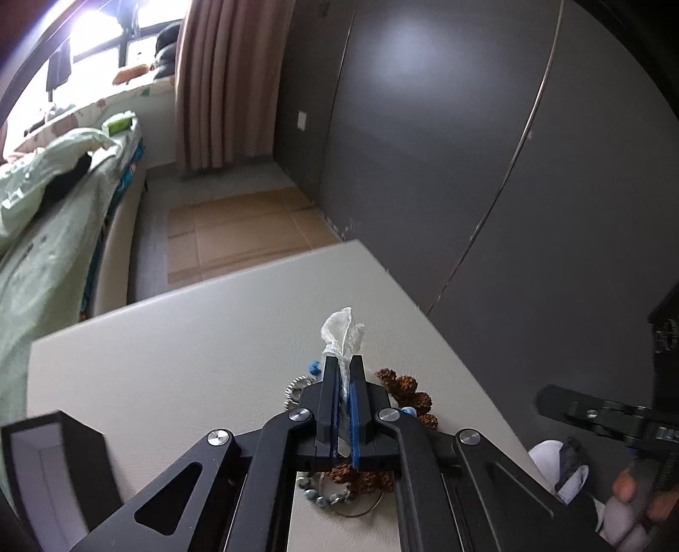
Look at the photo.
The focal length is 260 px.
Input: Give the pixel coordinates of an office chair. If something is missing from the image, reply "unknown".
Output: unknown
Input: Okay, the surface at [238, 280] versus the dark wall located at [467, 128]: which one's closer to the camera? If something is missing from the image, reply "unknown".
Output: surface at [238, 280]
